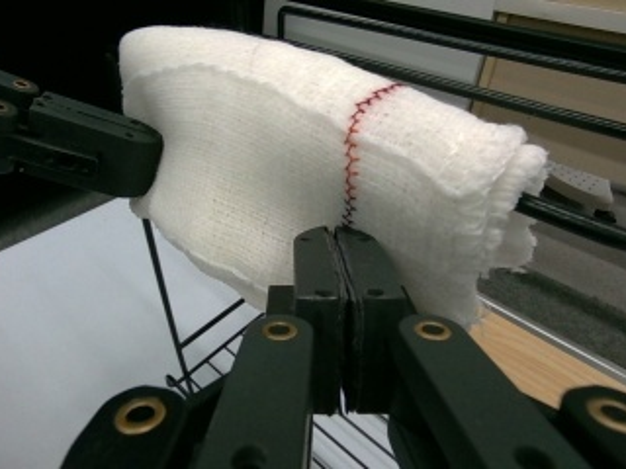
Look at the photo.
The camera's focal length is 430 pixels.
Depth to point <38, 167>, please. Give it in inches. ~5 inches.
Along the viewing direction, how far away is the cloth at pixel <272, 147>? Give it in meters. ~0.12 meters.
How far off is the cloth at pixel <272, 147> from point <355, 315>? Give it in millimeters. ~63 millimeters.
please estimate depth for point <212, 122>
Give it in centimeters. ~13 centimeters.
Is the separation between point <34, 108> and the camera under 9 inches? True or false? True.
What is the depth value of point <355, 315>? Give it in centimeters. ~8 centimeters.
